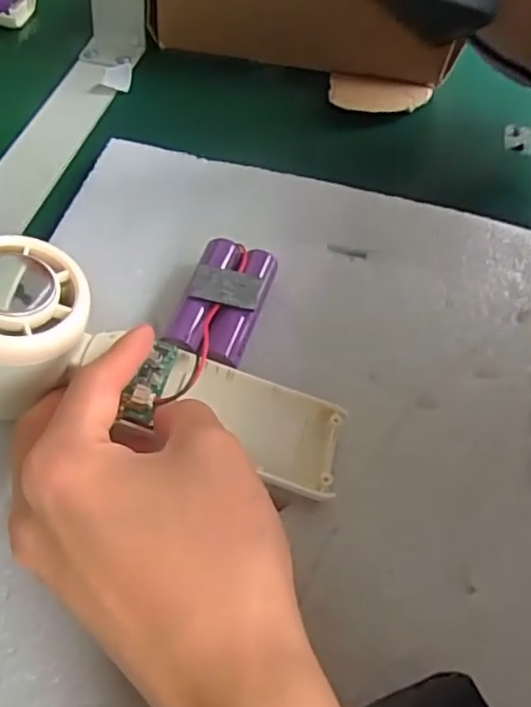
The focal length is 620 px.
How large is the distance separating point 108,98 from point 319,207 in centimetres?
17.2

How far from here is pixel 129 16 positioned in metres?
0.42

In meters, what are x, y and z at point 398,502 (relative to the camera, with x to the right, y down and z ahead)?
(0.049, 0.058, 0.254)

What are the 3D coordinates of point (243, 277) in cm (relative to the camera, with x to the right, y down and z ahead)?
(-1.3, -3.4, 28.6)

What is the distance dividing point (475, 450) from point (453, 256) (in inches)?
4.48

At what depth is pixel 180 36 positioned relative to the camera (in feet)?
1.42

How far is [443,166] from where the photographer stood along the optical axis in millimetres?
431

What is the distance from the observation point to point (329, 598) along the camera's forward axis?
0.751 feet

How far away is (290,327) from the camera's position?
0.30 metres

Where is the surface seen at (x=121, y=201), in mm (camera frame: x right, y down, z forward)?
(-82, -84, 335)

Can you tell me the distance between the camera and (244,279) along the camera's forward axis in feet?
0.94

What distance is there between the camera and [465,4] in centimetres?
27.9

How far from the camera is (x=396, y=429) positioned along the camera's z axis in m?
0.27

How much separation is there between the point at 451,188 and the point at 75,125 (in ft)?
0.80

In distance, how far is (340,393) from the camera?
0.28 m
